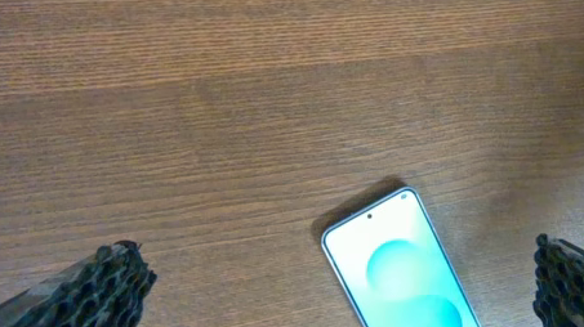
Euclidean distance, fingertips → the phone at (383, 247)? Report lengths in inches. Just the number.
Answer: 7.3
